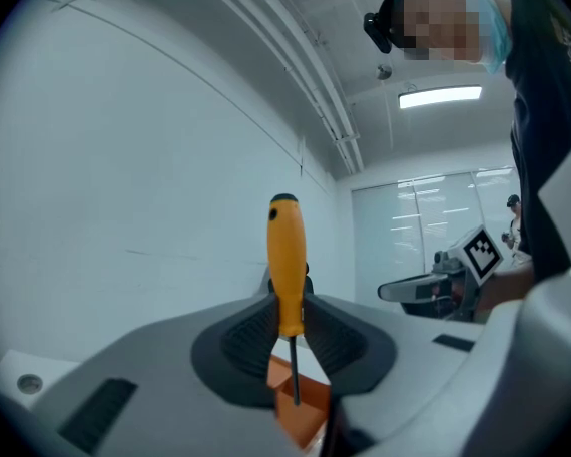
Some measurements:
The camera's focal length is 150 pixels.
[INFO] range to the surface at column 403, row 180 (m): 2.04
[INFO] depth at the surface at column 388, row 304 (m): 1.85
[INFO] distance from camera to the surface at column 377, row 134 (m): 2.41
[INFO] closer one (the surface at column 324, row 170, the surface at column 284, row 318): surface at column 284, row 318
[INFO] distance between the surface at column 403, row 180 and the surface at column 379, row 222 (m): 0.84
